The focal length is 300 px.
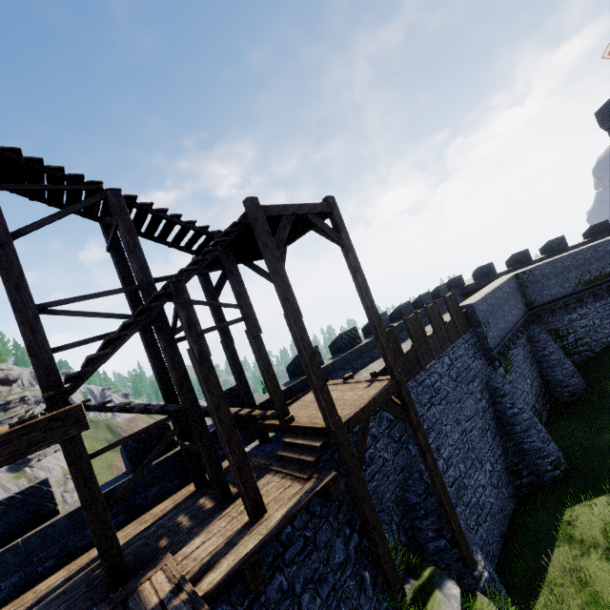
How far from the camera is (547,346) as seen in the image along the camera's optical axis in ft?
66.2

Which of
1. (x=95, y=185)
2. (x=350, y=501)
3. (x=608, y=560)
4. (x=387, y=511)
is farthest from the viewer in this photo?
(x=608, y=560)

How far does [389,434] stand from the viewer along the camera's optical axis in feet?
33.3

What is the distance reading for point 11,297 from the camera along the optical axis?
590 cm

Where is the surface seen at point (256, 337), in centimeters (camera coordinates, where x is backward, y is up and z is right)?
(-898, -97, -142)

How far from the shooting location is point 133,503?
836 cm

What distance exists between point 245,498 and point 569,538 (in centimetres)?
1267

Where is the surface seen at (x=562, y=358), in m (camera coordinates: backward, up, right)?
(-19.86, -3.51, 16.79)

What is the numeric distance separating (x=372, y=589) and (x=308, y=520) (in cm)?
230

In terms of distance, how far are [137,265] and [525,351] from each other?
894 inches

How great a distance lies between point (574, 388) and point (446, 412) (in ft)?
43.0

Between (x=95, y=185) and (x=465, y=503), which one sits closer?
(x=95, y=185)

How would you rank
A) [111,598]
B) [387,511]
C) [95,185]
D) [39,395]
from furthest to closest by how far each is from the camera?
[39,395] > [387,511] > [95,185] > [111,598]

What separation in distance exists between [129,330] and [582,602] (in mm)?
13579

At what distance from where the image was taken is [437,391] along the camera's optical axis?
41.1 feet

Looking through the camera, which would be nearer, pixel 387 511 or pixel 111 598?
pixel 111 598

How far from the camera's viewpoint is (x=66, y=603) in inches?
228

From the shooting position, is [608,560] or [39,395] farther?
[39,395]

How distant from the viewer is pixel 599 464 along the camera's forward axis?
13.9 metres

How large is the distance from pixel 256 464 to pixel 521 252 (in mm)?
26814

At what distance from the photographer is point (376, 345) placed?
16.3 m

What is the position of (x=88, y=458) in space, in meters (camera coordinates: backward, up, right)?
(-5.98, -3.02, -4.25)

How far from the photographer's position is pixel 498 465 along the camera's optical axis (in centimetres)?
1409
